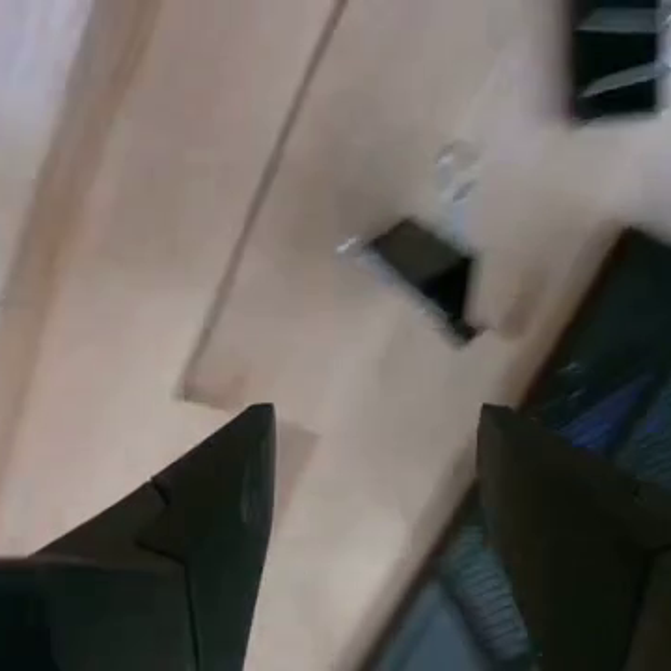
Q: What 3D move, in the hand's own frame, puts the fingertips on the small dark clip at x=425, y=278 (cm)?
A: right: 0.9; up: 2.2; forward: 2.6
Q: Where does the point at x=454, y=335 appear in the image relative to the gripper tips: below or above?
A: above
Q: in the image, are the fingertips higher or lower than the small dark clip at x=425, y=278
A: lower
